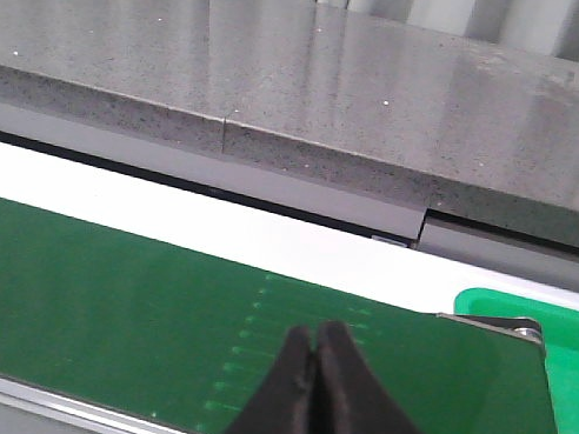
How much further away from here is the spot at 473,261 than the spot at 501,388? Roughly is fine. approximately 0.24m
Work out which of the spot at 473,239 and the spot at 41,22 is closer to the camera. the spot at 473,239
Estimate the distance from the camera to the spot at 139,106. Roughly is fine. approximately 0.60m
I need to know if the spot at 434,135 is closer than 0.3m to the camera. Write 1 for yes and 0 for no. 0
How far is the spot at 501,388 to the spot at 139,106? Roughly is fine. approximately 0.43m
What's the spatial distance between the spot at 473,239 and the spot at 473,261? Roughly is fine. approximately 0.03m
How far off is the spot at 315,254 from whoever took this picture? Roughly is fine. approximately 0.58m
